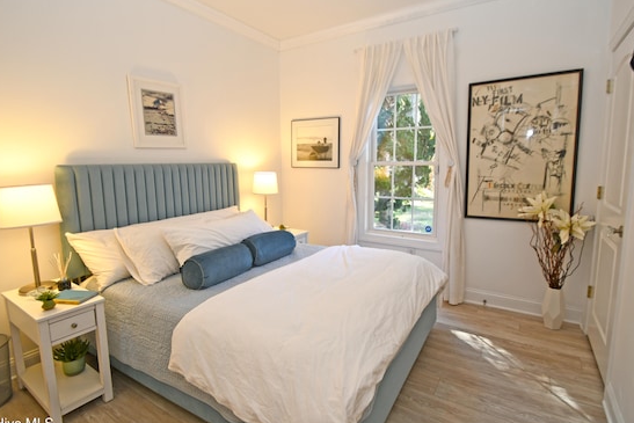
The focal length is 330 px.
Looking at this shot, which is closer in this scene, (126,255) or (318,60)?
(126,255)

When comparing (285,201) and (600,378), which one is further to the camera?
(285,201)

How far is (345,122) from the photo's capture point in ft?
12.4

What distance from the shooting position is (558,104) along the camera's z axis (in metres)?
2.72

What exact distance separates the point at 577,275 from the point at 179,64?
13.1 ft

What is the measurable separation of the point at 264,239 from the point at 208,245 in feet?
1.43

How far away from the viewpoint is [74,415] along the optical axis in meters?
1.94

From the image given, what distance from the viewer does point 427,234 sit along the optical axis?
11.7 feet

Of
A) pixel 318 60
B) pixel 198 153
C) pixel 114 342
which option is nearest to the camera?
pixel 114 342

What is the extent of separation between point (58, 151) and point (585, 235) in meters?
4.13

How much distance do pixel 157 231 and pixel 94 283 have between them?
514mm

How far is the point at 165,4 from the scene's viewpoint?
2837 millimetres

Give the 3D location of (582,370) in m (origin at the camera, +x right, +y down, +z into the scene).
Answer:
(1.80, 1.07, 2.27)

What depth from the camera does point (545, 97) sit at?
9.06 ft

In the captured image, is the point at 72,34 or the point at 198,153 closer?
the point at 72,34

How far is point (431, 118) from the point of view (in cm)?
321

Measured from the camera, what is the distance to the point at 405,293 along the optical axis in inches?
80.7

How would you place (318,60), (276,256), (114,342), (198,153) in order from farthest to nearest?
1. (318,60)
2. (198,153)
3. (276,256)
4. (114,342)

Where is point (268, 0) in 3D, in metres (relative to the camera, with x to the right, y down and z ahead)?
(-0.45, -1.98, 3.02)

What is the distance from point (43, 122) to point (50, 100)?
16 centimetres

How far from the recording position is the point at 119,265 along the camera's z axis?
2.28 meters

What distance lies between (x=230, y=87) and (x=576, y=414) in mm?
3820

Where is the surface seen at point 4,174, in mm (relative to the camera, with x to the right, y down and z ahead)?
(-1982, -239, 2097)
